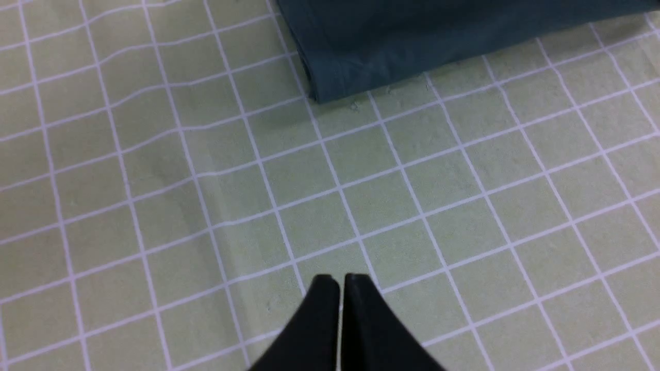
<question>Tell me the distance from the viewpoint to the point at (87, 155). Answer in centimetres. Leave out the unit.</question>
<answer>33.8</answer>
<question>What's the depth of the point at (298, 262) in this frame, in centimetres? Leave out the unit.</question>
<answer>31.5</answer>
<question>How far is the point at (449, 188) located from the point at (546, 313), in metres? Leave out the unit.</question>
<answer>0.103</answer>
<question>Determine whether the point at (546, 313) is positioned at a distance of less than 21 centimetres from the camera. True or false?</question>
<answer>false</answer>
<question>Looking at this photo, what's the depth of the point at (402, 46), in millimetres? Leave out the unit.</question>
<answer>337</answer>
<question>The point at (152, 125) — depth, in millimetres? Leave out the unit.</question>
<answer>344</answer>
